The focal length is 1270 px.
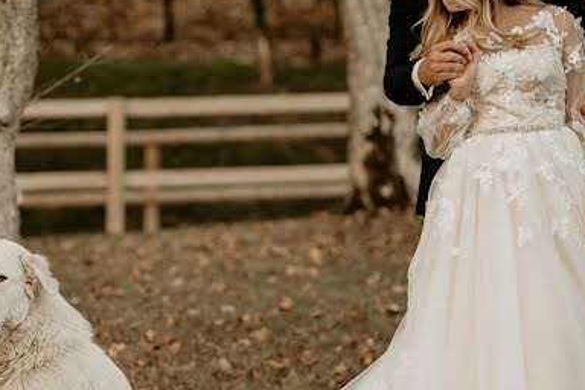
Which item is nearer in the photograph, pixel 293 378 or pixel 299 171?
pixel 293 378

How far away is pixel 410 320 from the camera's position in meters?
4.48

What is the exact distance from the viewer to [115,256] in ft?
37.9

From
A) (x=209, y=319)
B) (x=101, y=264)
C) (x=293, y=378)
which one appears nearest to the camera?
(x=293, y=378)

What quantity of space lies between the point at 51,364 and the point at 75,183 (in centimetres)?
871

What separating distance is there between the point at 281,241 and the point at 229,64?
40.4ft

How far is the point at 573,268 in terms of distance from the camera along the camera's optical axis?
4354 millimetres

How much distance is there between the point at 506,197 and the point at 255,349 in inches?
162

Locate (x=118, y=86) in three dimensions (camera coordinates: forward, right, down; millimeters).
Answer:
(21594, -2987, -1864)

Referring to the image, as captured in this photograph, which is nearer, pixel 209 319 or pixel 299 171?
pixel 209 319

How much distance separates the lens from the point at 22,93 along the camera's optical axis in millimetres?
8550

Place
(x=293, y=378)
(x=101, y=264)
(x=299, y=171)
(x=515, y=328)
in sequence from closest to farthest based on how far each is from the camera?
(x=515, y=328)
(x=293, y=378)
(x=101, y=264)
(x=299, y=171)

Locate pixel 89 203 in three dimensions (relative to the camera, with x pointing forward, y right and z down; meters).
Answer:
(13.33, -2.16, 0.09)

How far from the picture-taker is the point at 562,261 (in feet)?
14.3

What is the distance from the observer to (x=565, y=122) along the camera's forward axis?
14.9 ft

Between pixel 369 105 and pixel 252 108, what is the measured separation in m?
1.73

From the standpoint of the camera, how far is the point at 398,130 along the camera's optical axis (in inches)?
484

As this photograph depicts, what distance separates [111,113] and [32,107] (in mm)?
812

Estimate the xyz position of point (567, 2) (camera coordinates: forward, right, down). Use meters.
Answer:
(4.67, 0.99, -0.69)

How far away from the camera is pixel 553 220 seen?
14.3 feet

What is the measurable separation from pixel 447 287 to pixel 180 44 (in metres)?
21.9

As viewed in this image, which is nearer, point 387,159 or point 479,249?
point 479,249

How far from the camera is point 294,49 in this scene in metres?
26.0
